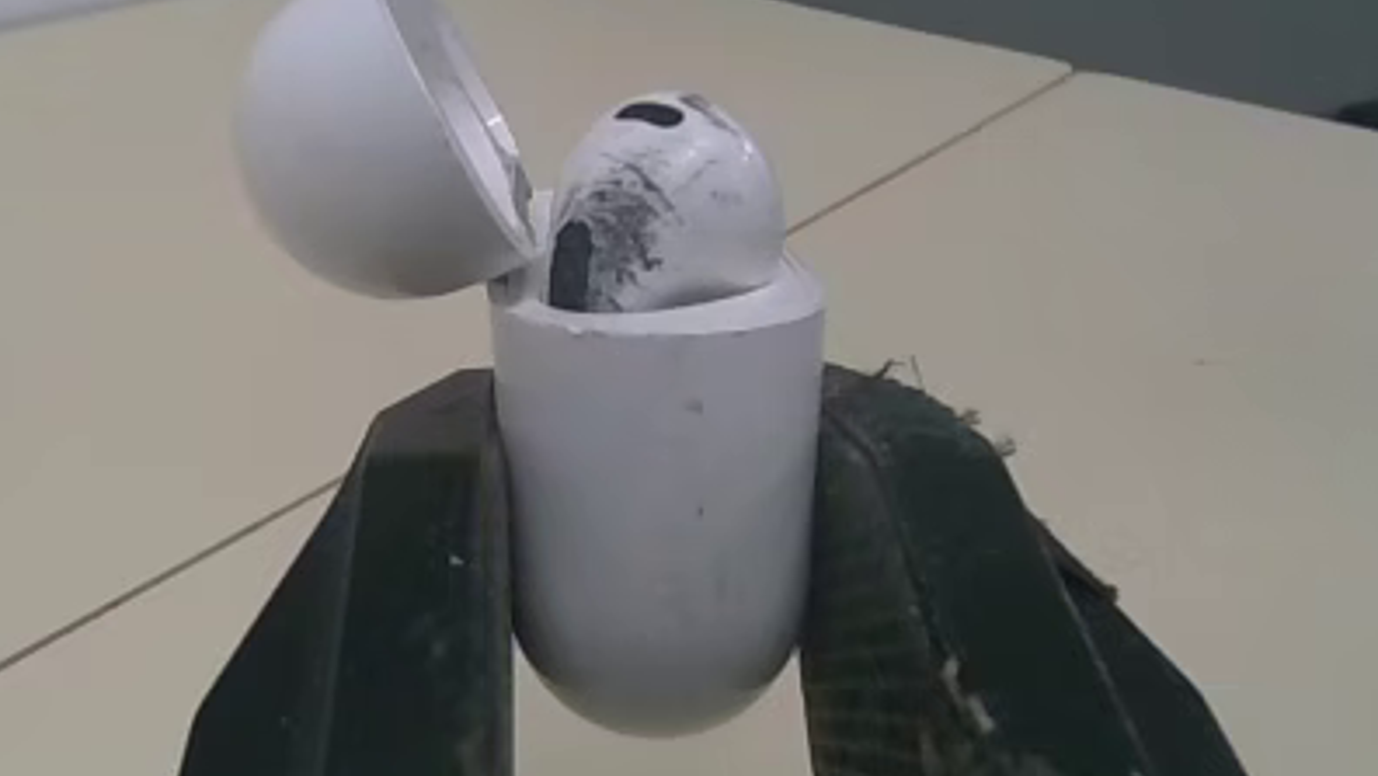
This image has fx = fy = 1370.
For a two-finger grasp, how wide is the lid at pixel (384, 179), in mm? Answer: 15mm.
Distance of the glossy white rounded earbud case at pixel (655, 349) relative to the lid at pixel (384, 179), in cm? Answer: 1.7cm.
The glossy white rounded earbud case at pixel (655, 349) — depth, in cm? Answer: 7.3cm.
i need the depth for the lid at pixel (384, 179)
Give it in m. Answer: 0.075m.
